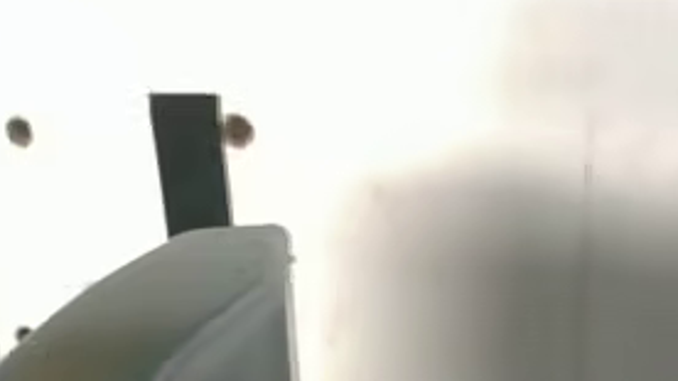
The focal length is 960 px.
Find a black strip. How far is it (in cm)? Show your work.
Location: (192, 165)
Opposite edges: (157, 166), (225, 156)
Size in pixels = √((225 − 157)² + (166 − 156)²) = 69 px
Physical size ≈ 1.9 cm
Distance = focal length × physical size ÷ size in pixels = 960 × 1.9 ÷ 69 = 26.4 cm
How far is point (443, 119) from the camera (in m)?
0.231
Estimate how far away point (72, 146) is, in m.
0.263
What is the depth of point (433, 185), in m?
0.239
